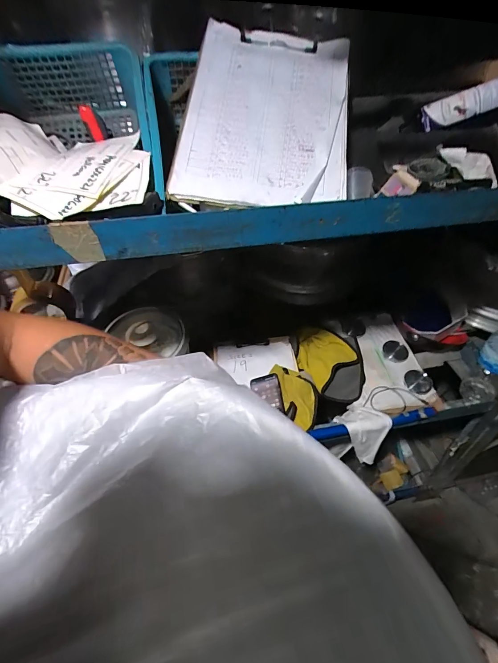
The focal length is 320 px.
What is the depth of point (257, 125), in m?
0.412
